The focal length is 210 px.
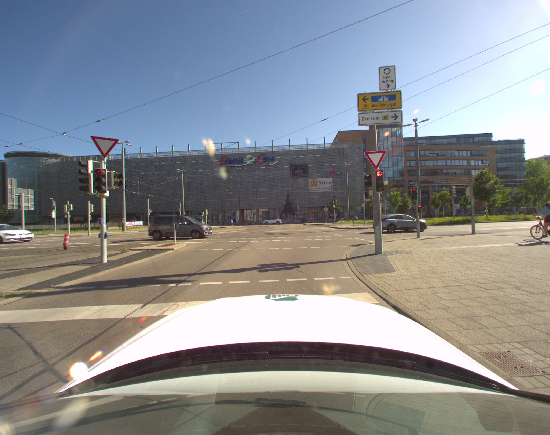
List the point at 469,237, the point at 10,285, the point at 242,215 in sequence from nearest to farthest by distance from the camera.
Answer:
1. the point at 10,285
2. the point at 469,237
3. the point at 242,215

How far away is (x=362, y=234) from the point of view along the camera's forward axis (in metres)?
15.9

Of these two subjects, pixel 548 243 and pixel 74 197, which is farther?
pixel 74 197

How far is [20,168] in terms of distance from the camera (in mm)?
66426

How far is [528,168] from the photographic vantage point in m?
77.3

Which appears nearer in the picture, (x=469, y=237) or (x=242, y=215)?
(x=469, y=237)

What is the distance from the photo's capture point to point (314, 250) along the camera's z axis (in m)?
9.24

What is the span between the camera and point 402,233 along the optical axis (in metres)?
16.2

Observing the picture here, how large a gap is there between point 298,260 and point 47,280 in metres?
6.79

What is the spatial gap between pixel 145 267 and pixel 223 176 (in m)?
60.3

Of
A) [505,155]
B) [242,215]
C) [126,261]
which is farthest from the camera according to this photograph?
[505,155]

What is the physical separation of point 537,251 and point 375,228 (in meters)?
10.5

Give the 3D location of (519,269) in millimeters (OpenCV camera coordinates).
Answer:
(5651, 1225, 4826)

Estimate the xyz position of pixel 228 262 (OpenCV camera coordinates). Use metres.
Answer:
(-1.71, 1.56, 7.02)

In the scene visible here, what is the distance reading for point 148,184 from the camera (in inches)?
2560

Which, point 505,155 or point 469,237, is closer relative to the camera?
point 469,237

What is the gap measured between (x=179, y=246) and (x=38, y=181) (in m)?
93.8

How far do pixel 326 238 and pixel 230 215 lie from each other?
53.5 metres

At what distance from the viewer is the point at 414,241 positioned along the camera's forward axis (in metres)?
11.1

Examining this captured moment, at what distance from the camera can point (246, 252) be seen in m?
8.99

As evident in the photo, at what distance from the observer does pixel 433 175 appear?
6653cm

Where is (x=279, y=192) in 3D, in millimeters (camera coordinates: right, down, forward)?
(188, -7018, 62921)

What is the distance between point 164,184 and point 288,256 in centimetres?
8342
